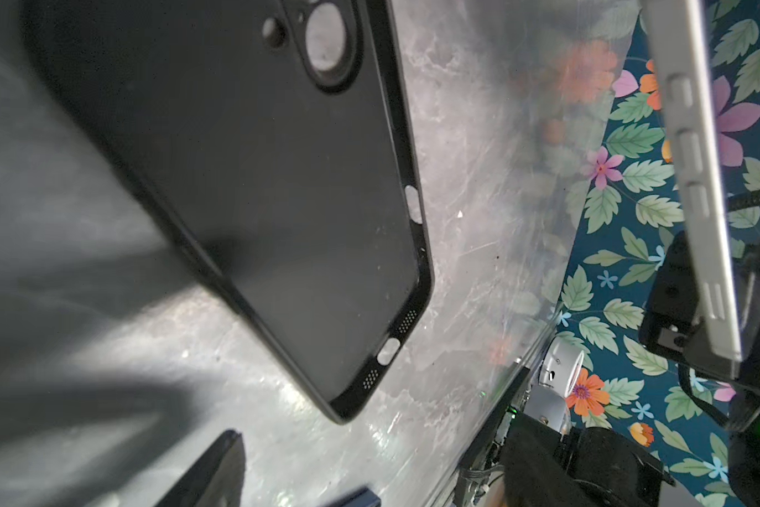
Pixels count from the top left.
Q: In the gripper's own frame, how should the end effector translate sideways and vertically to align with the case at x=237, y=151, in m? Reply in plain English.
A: The alignment correction needed for the case at x=237, y=151 in gripper coordinates is 0.032 m left and 0.066 m up.
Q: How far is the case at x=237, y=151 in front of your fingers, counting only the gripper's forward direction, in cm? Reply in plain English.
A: The approach-axis offset between the TCP and the case at x=237, y=151 is 2.6 cm.
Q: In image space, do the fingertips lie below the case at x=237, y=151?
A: Yes.
